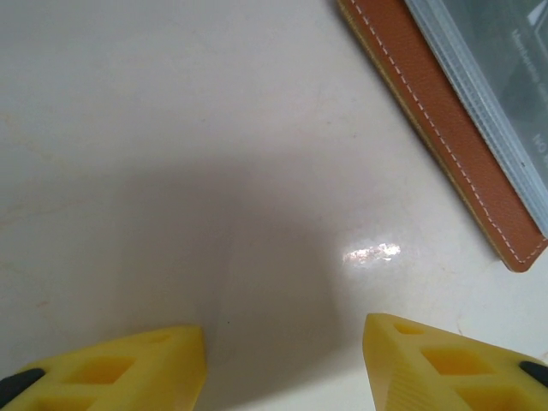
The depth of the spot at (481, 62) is 8.7 centimeters.
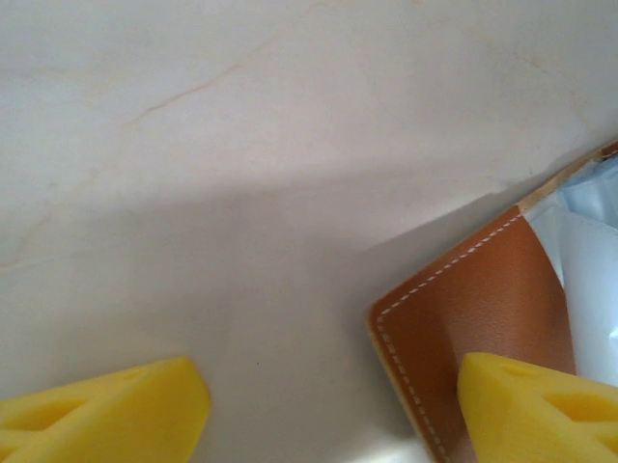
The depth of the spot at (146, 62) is 8.5 centimeters.
